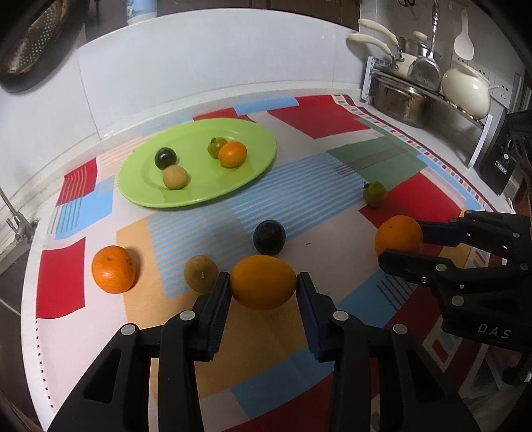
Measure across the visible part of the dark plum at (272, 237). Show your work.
True size ≈ 2.5 cm
Endpoints: (253, 235), (285, 239)
Size in the image = √((285 - 253)² + (239 - 235)²) = 32 px
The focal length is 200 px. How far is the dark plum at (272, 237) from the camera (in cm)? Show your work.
Distance from the camera = focal length × true size / size in the image = 200 × 2.5 / 32 = 15.6 cm
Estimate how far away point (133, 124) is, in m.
0.29
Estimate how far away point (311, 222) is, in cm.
18.8
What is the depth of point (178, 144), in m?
0.28
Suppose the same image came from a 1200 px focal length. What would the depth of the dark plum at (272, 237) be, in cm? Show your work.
Distance from the camera = focal length × true size / size in the image = 1200 × 2.5 / 32 = 93.8 cm
